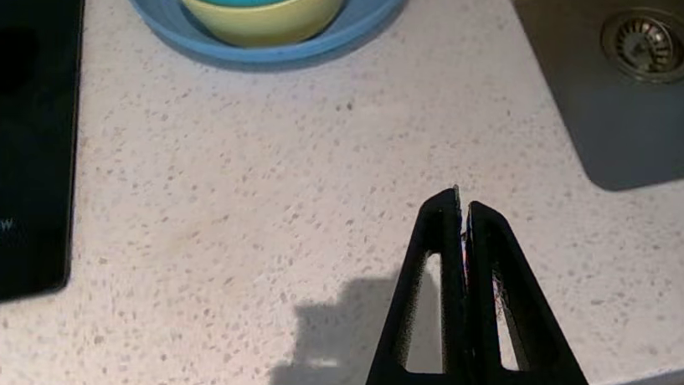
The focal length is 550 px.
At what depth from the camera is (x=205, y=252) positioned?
30.0 centimetres

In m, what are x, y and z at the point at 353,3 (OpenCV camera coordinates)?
(0.009, -0.126, 0.377)

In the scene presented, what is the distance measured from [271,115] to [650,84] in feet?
1.572

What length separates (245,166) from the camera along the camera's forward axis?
0.325 m

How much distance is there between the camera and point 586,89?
1.987 feet

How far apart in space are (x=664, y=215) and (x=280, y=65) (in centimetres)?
24.8

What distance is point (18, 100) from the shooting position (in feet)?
1.189

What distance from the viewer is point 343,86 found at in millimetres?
349

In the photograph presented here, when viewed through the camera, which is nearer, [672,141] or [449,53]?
[449,53]

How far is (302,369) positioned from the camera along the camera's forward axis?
0.864ft

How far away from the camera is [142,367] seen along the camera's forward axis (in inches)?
10.70

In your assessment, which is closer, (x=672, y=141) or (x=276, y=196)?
(x=276, y=196)

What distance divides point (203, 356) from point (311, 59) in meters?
0.195

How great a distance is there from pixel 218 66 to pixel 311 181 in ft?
0.350

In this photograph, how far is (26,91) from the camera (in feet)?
1.198

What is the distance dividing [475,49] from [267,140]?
0.148 meters

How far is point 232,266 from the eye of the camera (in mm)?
294

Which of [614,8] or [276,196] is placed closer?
[276,196]

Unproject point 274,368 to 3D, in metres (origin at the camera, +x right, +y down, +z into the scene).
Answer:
(-0.033, 0.086, 0.265)

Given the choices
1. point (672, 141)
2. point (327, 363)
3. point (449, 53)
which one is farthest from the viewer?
point (672, 141)

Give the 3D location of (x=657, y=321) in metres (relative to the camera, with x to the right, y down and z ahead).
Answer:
(0.160, 0.066, 0.256)

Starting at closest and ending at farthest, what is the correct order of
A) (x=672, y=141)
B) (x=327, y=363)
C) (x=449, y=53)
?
(x=327, y=363), (x=449, y=53), (x=672, y=141)

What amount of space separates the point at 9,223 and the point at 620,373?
33.2 centimetres
